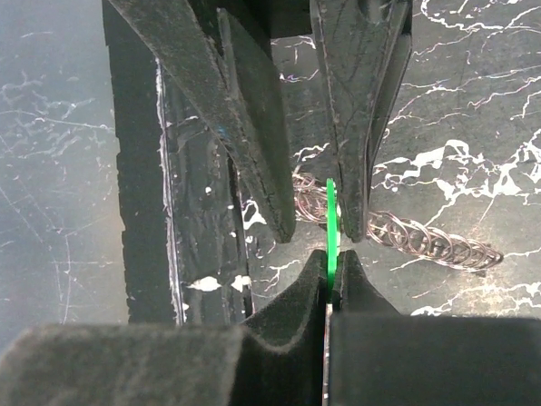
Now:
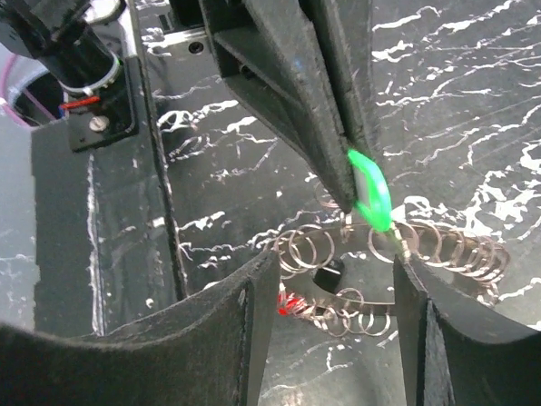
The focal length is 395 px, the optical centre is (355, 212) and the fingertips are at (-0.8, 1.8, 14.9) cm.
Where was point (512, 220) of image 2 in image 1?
out of view
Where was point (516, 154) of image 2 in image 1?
out of view
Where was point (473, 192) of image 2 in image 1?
[516, 148]
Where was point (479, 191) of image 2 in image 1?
[522, 148]
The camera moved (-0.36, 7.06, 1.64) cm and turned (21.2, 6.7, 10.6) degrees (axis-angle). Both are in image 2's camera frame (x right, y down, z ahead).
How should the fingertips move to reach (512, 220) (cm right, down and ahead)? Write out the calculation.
Same point in image 1: out of view, so can't triangulate
Estimated depth ≈ 32.5 cm
Right of the camera = (x - centre x) · depth / focal length = (512 - 355) · 32.5 / 395 = 12.9 cm
Down from the camera = (y - centre y) · depth / focal length = (220 - 212) · 32.5 / 395 = 0.7 cm
Offset = (right, down, depth) - fingertips = (12.9, 0.7, 32.5) - (-0.8, 1.8, 14.9) = (13.7, -1.1, 17.6) cm
Would closing now pinch that exact spot? no
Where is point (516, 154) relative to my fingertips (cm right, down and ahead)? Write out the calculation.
Same point in image 1: out of view, so can't triangulate
Estimated depth ≈ 35.3 cm
Right of the camera = (x - centre x) · depth / focal length = (516 - 355) · 35.3 / 395 = 14.4 cm
Down from the camera = (y - centre y) · depth / focal length = (154 - 212) · 35.3 / 395 = -5.2 cm
Offset = (right, down, depth) - fingertips = (14.4, -5.2, 35.3) - (-0.8, 1.8, 14.9) = (15.2, -7.0, 20.4) cm
Would closing now pinch that exact spot? no
